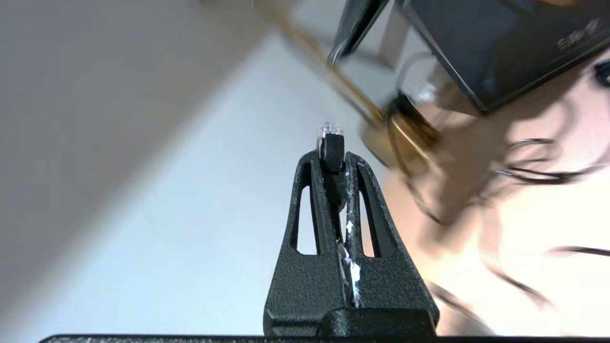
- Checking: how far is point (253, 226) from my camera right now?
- I'd say 18in.
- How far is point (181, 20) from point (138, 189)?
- Somewhere around 11in.
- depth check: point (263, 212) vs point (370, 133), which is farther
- I think point (370, 133).
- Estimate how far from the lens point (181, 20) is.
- The depth is 19in.
